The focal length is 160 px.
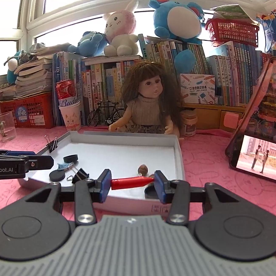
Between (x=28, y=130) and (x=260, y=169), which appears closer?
(x=260, y=169)

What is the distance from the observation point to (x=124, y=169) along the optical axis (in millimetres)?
316

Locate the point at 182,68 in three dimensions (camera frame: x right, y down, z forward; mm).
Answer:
(147, -224, 465)

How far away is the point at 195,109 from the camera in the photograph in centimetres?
48.5

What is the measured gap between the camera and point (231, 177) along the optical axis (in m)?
0.273

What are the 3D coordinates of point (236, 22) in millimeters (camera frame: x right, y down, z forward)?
(357, -409, 364)

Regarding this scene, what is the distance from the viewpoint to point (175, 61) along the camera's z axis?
0.468m

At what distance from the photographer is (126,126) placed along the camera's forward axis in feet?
1.561

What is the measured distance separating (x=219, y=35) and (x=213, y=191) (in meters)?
0.580

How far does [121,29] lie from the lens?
0.512 meters

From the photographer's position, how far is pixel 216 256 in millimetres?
35

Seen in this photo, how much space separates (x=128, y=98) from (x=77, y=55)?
32.8 cm

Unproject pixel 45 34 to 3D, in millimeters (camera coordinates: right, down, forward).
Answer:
(-556, -627, 682)

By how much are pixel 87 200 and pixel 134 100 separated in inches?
15.92

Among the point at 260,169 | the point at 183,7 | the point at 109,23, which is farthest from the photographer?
the point at 109,23

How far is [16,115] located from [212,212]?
0.841 metres

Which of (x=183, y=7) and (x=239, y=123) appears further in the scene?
(x=183, y=7)

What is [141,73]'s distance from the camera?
1.269ft

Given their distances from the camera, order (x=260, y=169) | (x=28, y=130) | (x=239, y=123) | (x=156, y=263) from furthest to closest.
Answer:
(x=28, y=130)
(x=239, y=123)
(x=260, y=169)
(x=156, y=263)

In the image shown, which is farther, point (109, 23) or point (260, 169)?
point (109, 23)

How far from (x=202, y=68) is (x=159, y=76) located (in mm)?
205

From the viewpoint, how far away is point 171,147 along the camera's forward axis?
398 millimetres

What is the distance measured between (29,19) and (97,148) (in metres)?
0.977
